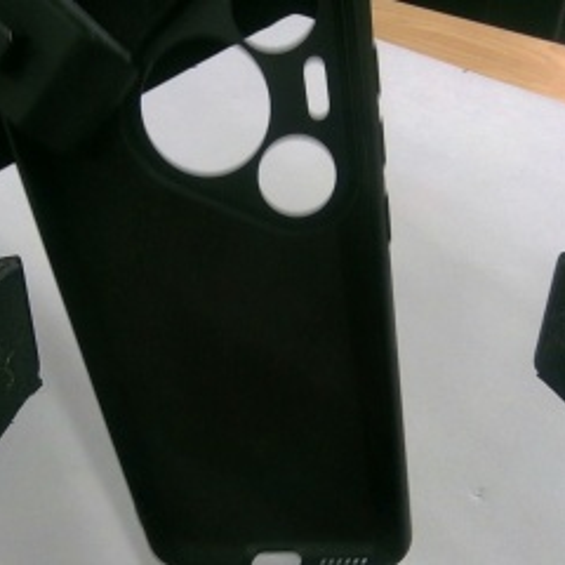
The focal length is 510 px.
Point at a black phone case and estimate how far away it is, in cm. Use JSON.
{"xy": [227, 297], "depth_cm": 12.5}
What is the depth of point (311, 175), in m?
0.346
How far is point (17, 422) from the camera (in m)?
0.263
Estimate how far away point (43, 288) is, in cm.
32.5
